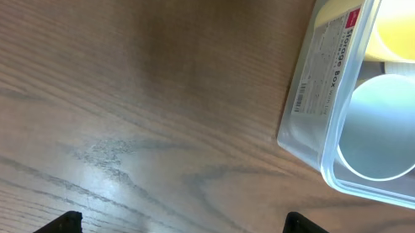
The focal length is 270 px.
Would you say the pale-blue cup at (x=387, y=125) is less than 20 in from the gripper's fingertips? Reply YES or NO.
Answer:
YES
